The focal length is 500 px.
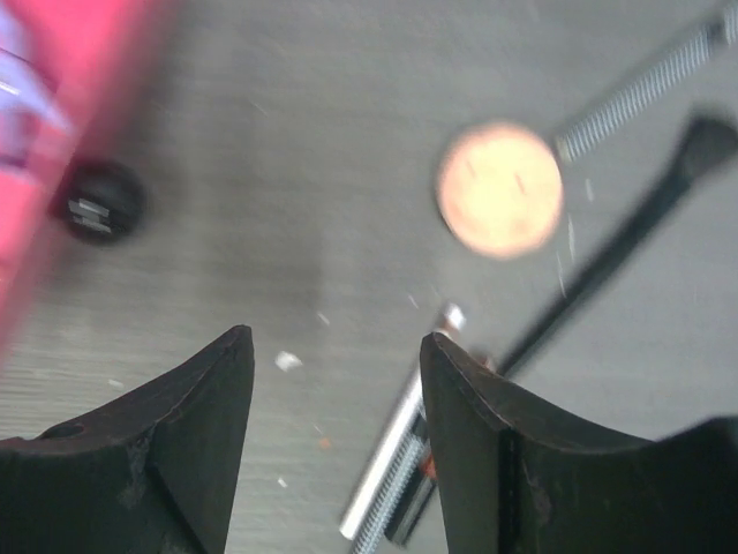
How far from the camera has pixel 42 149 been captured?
163mm

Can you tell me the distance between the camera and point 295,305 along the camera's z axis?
24.1 centimetres

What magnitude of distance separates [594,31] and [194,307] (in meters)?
0.234

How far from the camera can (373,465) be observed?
0.254 m

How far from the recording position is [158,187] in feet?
0.746

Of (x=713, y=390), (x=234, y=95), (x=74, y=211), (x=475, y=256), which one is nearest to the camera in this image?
(x=74, y=211)

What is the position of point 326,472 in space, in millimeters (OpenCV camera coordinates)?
(-22, 100, 252)

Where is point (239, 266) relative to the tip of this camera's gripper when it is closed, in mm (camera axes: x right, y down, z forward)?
(-52, -25, 87)

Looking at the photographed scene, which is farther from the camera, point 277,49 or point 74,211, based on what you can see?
point 277,49

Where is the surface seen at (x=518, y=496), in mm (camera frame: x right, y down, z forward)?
(20, 30, 67)

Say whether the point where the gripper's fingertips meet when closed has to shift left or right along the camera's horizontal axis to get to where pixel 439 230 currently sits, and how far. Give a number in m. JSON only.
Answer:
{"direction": "right", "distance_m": 0.044}

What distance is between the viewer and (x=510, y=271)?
0.253 meters

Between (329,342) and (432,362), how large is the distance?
0.402ft

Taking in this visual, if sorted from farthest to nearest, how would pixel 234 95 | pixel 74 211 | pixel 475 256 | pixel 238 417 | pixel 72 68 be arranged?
pixel 475 256 > pixel 234 95 > pixel 74 211 > pixel 72 68 > pixel 238 417

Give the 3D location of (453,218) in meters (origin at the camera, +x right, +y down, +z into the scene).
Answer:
(0.039, -0.027, 0.237)

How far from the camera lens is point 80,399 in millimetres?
233

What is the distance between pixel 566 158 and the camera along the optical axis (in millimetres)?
250

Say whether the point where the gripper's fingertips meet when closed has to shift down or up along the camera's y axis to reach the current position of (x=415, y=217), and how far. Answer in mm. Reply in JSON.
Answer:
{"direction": "up", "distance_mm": 49}

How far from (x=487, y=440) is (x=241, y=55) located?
0.208 meters

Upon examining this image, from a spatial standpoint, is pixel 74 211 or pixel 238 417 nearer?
pixel 238 417

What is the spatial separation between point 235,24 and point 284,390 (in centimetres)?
17.3

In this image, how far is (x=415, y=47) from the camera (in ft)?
0.773

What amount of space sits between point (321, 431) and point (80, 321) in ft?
0.420

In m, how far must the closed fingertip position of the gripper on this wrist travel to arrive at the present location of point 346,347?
0.099

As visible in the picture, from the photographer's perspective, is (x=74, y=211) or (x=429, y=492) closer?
(x=74, y=211)

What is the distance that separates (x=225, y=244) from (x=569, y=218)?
0.169 meters

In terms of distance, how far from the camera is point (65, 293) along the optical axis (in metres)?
0.227
